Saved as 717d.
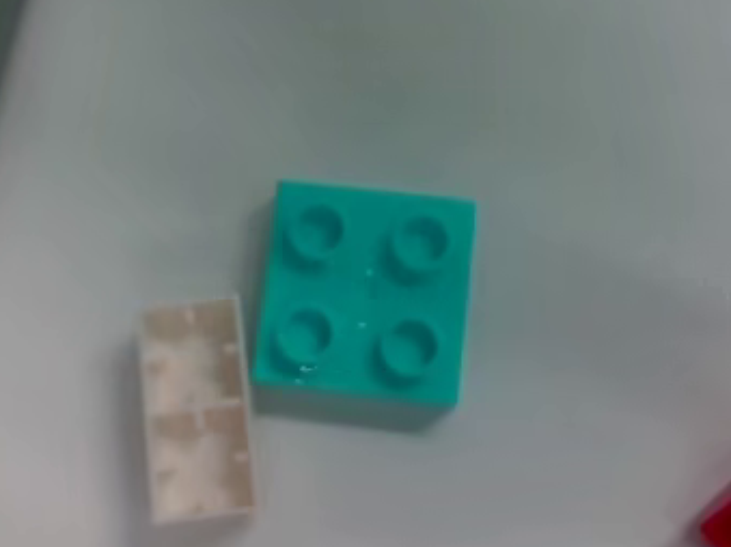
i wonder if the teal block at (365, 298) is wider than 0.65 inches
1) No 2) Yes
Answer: 2
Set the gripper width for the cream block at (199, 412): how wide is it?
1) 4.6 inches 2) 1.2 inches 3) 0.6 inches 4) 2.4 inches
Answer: 3
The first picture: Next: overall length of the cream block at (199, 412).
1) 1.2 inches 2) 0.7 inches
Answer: 1
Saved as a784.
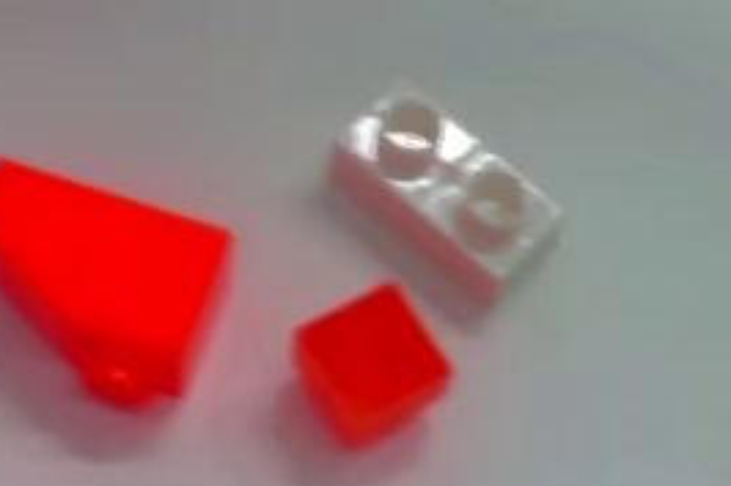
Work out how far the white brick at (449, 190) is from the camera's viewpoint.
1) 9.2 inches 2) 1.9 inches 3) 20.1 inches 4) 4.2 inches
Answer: 1
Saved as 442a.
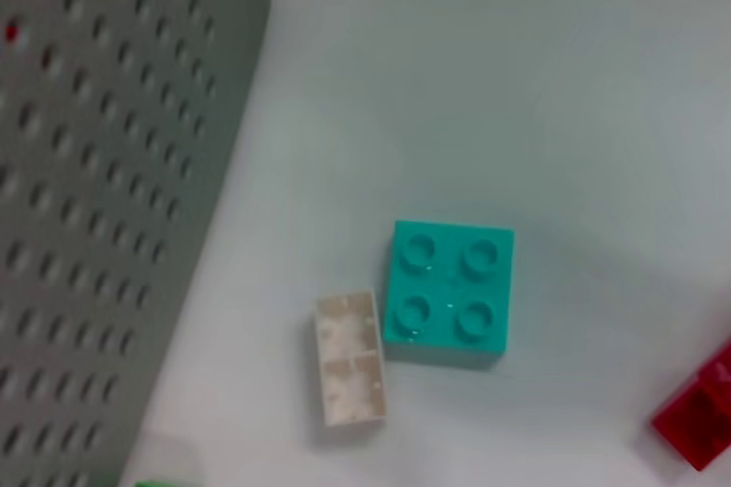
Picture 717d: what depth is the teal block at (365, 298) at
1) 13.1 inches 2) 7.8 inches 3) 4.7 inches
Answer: 2
